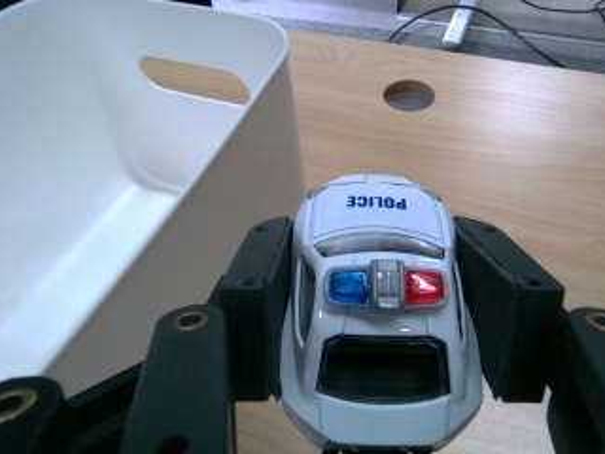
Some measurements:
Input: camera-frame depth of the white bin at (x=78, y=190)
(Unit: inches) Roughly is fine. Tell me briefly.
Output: 12 in or so.
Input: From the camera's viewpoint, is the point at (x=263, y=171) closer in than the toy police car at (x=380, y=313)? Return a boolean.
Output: false
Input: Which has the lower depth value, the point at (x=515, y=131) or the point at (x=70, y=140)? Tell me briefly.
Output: Going with the point at (x=70, y=140).
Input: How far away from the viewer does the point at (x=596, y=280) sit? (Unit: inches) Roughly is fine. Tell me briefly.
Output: I'd say 10 in.
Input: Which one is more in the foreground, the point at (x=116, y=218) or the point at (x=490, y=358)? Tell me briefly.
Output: It's the point at (x=490, y=358).
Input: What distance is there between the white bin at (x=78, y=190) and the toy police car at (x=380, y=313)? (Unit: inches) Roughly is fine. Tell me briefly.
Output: approx 12 in
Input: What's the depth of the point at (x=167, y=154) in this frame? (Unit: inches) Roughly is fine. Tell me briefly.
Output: Roughly 13 in.
